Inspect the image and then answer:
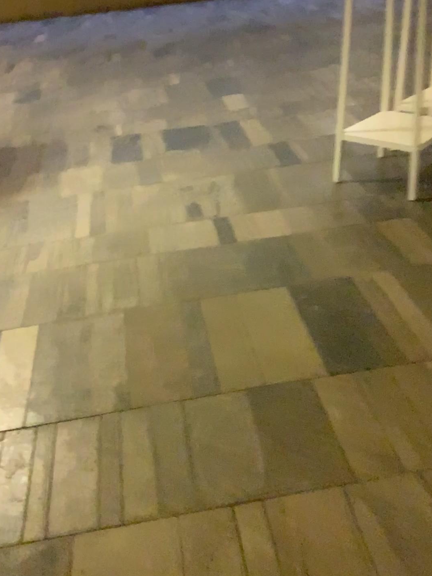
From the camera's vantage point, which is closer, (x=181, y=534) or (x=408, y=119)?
(x=181, y=534)

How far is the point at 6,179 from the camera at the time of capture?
4071 millimetres

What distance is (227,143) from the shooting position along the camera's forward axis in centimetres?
429

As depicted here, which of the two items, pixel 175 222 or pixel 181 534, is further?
pixel 175 222

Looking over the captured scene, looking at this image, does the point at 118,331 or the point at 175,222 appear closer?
the point at 118,331

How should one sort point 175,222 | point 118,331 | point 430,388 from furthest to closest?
point 175,222 → point 118,331 → point 430,388

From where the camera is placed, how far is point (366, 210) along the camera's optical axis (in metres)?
3.27

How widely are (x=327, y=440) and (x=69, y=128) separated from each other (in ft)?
11.8

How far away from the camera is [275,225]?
3.21m

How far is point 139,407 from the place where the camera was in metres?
2.16

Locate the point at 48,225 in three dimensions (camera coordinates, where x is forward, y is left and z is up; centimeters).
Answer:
(344, 90, 34)

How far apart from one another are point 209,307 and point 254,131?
2.18 metres

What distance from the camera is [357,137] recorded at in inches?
135

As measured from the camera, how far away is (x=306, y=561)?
1.63 meters

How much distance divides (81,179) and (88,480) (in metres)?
2.42

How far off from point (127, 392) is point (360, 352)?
2.72 feet

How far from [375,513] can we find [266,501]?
29cm

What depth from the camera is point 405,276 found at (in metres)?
2.69

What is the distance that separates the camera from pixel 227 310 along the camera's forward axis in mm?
2594

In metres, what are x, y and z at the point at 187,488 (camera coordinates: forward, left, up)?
(1.85, 0.08, -0.56)

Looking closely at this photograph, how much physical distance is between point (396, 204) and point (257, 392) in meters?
1.59

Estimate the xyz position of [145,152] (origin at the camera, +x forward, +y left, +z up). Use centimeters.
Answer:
(427, 47, 90)

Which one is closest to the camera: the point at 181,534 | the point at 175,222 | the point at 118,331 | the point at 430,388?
the point at 181,534
